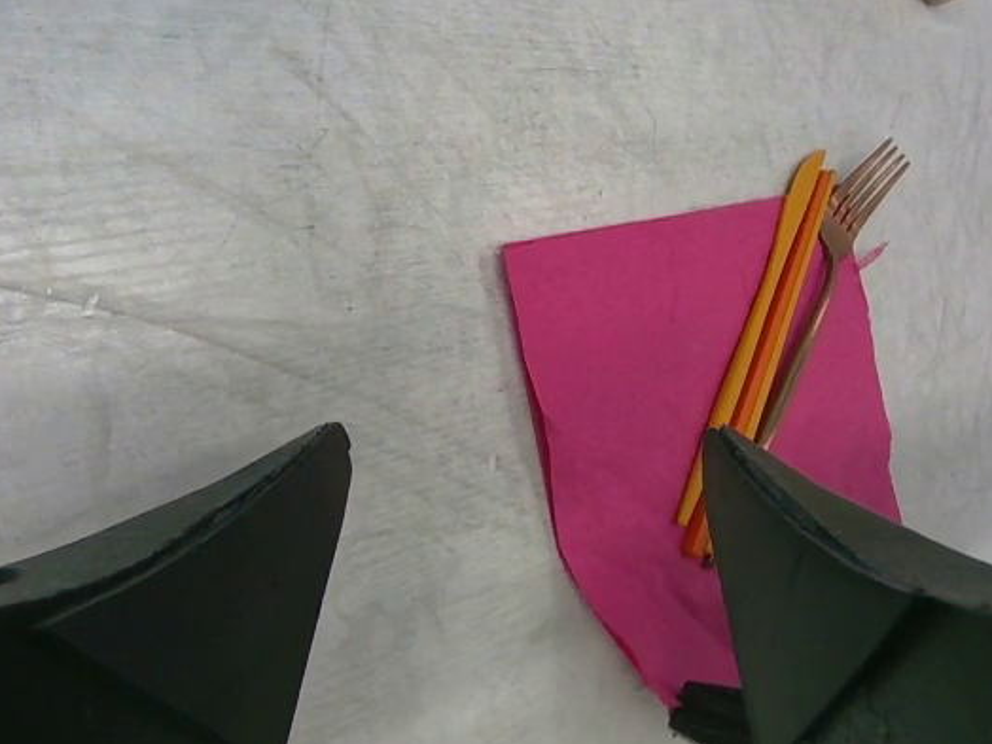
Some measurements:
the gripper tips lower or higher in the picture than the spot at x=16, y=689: higher
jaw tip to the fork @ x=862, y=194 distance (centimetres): 28.5
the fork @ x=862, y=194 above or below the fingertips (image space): above
